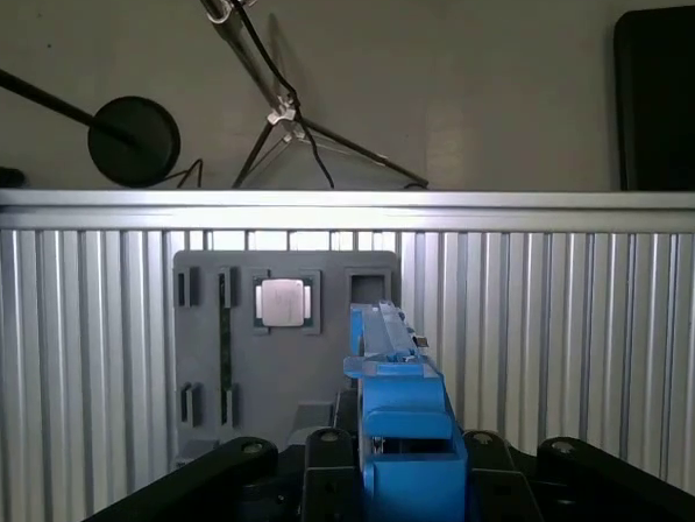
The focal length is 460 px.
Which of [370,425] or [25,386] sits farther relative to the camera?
[25,386]

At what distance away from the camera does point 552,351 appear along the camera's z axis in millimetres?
433

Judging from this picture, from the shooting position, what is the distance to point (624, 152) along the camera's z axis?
1.197 meters

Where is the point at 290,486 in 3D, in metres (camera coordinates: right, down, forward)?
(-0.013, 0.052, 0.105)

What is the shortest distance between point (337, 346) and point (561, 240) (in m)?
0.236

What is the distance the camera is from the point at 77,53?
127.5cm

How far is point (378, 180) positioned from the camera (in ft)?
4.111

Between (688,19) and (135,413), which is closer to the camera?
(135,413)

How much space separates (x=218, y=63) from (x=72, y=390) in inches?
42.10

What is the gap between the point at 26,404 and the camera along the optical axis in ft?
1.433

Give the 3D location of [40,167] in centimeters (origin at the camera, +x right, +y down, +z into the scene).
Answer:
(-84.9, -25.9, 127.4)

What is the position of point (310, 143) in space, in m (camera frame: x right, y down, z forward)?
(-0.099, -0.313, 1.244)

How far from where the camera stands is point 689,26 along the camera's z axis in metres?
1.181

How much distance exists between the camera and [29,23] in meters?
1.278

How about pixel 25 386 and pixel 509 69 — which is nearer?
pixel 25 386

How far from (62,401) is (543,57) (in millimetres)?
1361

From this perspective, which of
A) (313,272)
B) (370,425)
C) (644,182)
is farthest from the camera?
(644,182)

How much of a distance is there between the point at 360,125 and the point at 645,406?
1.007 m

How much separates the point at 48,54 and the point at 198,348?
1.274m

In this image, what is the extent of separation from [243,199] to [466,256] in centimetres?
21.6

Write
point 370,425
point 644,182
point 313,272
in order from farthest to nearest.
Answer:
point 644,182, point 313,272, point 370,425

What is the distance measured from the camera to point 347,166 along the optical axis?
49.17 inches

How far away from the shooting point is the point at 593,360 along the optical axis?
43.2cm
